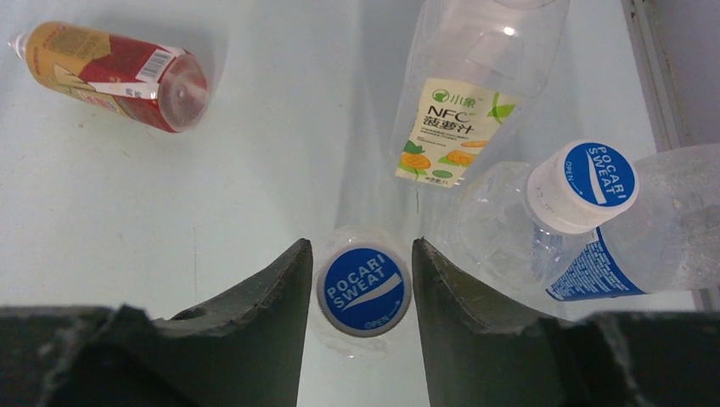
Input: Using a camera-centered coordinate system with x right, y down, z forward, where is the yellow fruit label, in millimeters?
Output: 53, -57, 203
